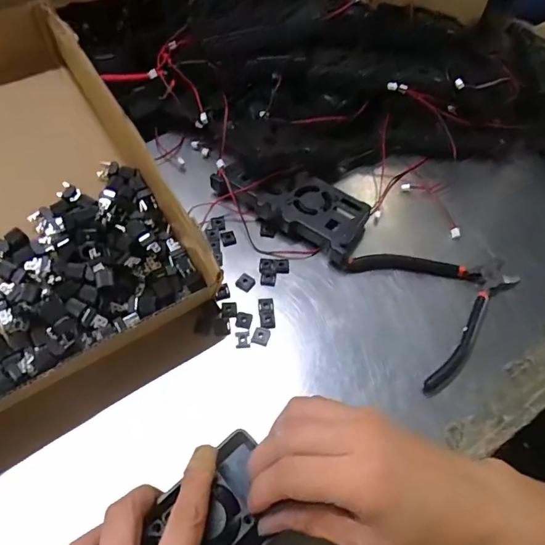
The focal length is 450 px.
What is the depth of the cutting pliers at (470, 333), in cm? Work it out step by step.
Edge pixels: (343, 269), (500, 268)
Actual size across the view ≈ 13.4 cm
Size in pixels = √((500 − 343)² + (269 − 268)²) = 157 px
Depth = focal length × actual size ÷ size in pixels = 450 × 13.4 ÷ 157 = 38.4 cm
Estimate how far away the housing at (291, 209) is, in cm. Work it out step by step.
Edge pixels: (229, 164), (359, 241)
Actual size across the view ≈ 14.3 cm
Size in pixels = √((359 − 229)² + (241 − 164)²) = 151 px
Depth = focal length × actual size ÷ size in pixels = 450 × 14.3 ÷ 151 = 42.6 cm
